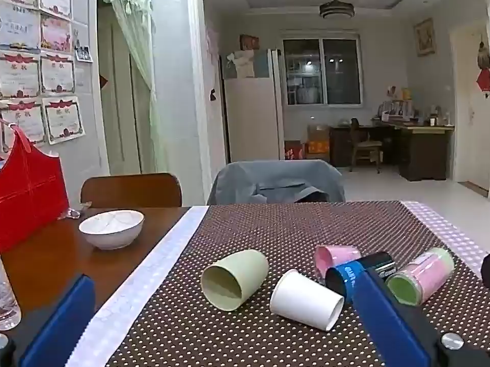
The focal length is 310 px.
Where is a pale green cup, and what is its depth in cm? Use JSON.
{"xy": [233, 271], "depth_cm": 44.4}
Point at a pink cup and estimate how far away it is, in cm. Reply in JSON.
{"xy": [326, 255], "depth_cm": 50.4}
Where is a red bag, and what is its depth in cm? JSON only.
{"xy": [23, 197], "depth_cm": 79.3}
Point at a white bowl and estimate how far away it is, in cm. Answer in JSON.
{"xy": [108, 234], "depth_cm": 67.8}
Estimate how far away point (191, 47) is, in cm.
239.4
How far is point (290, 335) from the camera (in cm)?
39.0
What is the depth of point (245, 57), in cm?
379.8
